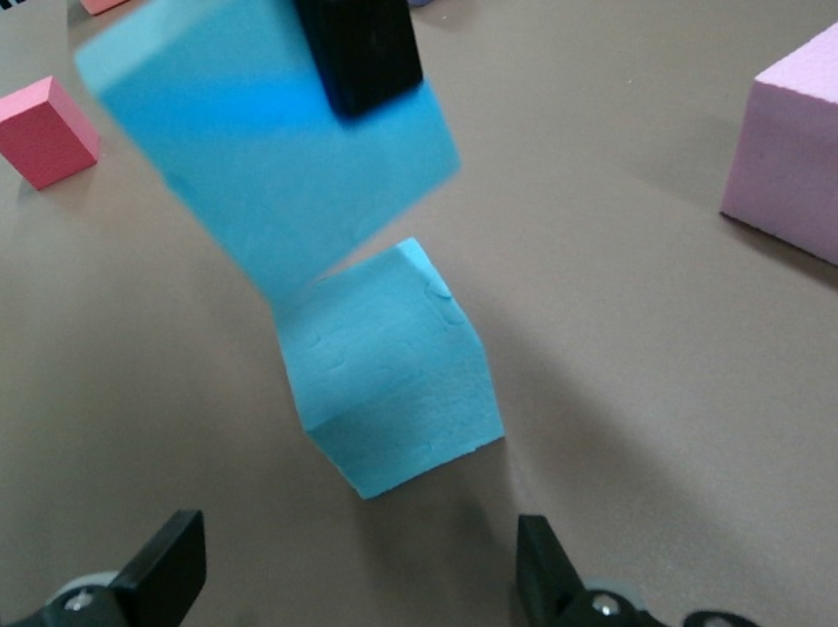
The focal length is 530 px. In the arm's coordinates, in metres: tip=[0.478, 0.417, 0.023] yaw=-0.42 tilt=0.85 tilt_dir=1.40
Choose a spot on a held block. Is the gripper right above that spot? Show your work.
Held block: pixel (260, 153)
Where the gripper would land: (396, 558)
Gap right in the image: about -0.002 m
Gap up in the image: about 0.067 m
Image right, in the arm's axes = (cos(yaw), sin(yaw)) = (cos(-0.42), sin(-0.42)) = (0.913, -0.408)
Image up, in the arm's axes = (-sin(yaw), cos(yaw)) = (0.408, 0.913)
Move = gap right * image right + gap up * image up = -0.002 * (0.913, -0.408) + 0.067 * (0.408, 0.913) = (0.026, 0.062) m
Target = tip + move = (0.478, 0.417) + (0.026, 0.062) = (0.504, 0.479) m
Distance to move = sqrt(0.026^2 + 0.062^2) = 0.067 m
Lined up (within 0.02 m)? 0.067 >= 0.02, so no
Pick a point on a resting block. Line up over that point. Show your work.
Resting block: pixel (391, 373)
Where the gripper would land: (396, 558)
Gap right in the image: about 0.015 m
Gap up in the image: about 0.036 m
Image right, in the arm's axes = (cos(yaw), sin(yaw)) = (cos(-0.42), sin(-0.42)) = (0.913, -0.408)
Image up, in the arm's axes = (-sin(yaw), cos(yaw)) = (0.408, 0.913)
Move = gap right * image right + gap up * image up = 0.015 * (0.913, -0.408) + 0.036 * (0.408, 0.913) = (0.028, 0.027) m
Target = tip + move = (0.478, 0.417) + (0.028, 0.027) = (0.506, 0.444) m
Distance to move = sqrt(0.028^2 + 0.027^2) = 0.039 m
Already lined up (within 0.02 m)? 0.039 >= 0.02, so no
